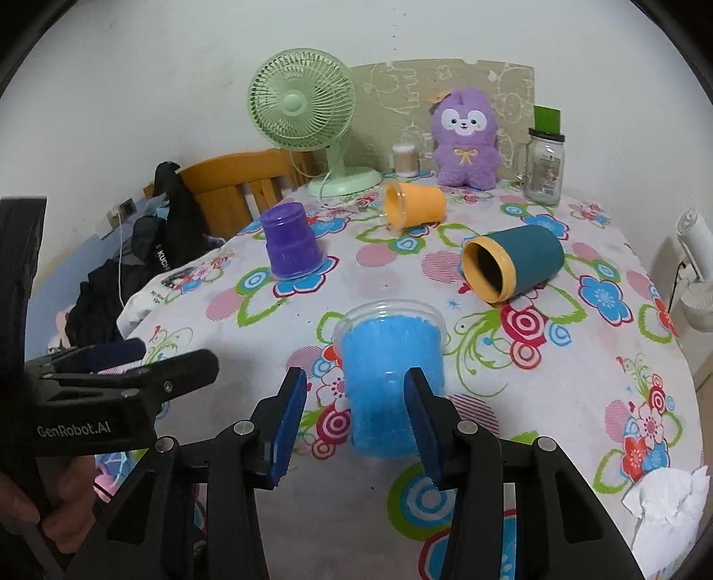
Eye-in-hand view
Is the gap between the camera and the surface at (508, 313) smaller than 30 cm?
yes
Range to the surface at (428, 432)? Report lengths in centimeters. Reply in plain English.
The surface at (428, 432) is at a depth of 7.9 cm.
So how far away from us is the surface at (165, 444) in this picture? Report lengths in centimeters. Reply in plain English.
Relative to the camera, the surface at (165, 444) sits at a depth of 6.1 cm.
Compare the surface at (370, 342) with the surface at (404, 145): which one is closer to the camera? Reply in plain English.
Depth-wise, of the surface at (370, 342) and the surface at (404, 145), the nearer is the surface at (370, 342).
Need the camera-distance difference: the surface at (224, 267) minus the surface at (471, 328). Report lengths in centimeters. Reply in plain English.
Measured from the camera, the surface at (224, 267) sits behind the surface at (471, 328) by 16.7 cm.
